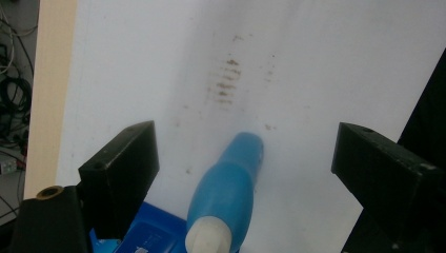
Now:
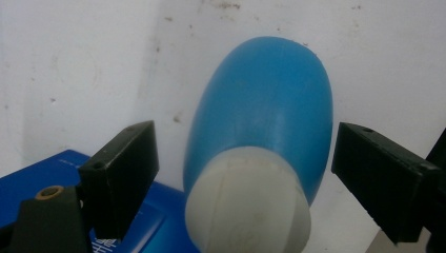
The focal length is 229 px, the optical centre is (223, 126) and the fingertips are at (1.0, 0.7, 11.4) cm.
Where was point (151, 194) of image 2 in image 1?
[168, 222]
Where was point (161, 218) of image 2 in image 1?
[174, 242]
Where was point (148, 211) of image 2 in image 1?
[166, 237]
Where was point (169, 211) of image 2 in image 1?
[179, 237]
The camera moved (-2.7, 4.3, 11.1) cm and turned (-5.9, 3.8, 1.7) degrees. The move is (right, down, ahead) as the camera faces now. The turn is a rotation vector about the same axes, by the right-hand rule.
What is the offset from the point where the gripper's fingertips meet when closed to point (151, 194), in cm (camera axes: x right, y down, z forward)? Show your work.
Match in image 1: (168, 222)
Lens distortion: small
Corrected for the turn = (168, 222) rotated by (5.9, -3.8, -1.7) degrees = (157, 198)
Disparity in x = 157 − 151 = 6 px, too small to triangulate
Estimated depth ≈ 25.7 cm
Right of the camera = (x − centre x) × depth / focal length = (151 − 223) × 25.7 / 229 = -8.1 cm
Down from the camera = (y − centre y) × depth / focal length = (194 − 126) × 25.7 / 229 = 7.6 cm
From the fingertips = (right, down, depth) − fingertips = (-8.1, 7.6, 25.7) − (1.0, 0.7, 11.4) = (-9.1, 6.9, 14.3) cm
Is that point where the fingertips would close? no
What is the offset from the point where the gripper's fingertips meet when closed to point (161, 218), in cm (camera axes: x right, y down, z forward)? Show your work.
Match in image 1: (174, 242)
Lens distortion: small
Corrected for the turn = (174, 242) rotated by (5.9, -3.8, -1.7) degrees = (164, 217)
Disparity in x = 164 − 161 = 3 px, too small to triangulate
Estimated depth ≈ 22.9 cm
Right of the camera = (x − centre x) × depth / focal length = (161 − 223) × 22.9 / 229 = -6.2 cm
Down from the camera = (y − centre y) × depth / focal length = (218 − 126) × 22.9 / 229 = 9.2 cm
From the fingertips = (right, down, depth) − fingertips = (-6.2, 9.2, 22.9) − (1.0, 0.7, 11.4) = (-7.2, 8.5, 11.5) cm
Is that point where the fingertips would close? no
